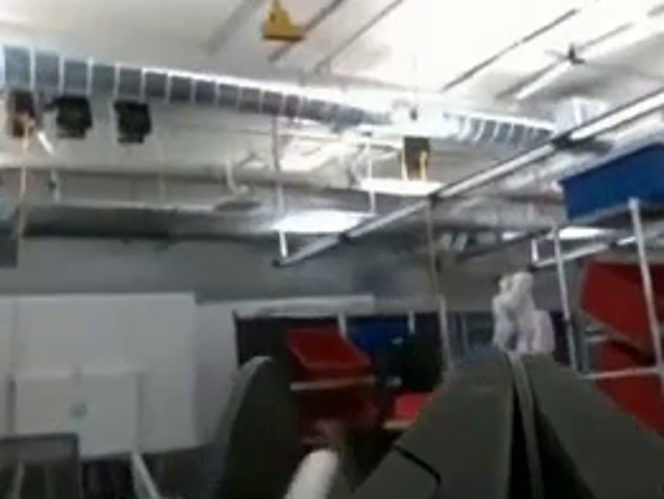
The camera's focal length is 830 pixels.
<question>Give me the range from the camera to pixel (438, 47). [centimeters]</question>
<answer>443.7 cm.</answer>
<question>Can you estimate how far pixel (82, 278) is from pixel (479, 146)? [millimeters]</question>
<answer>2681 mm.</answer>
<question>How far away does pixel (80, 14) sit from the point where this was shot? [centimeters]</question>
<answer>386.7 cm.</answer>
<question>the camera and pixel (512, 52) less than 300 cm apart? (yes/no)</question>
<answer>No.</answer>
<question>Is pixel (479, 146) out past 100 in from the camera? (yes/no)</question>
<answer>Yes.</answer>
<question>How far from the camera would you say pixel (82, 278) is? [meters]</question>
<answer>5.483 m.</answer>
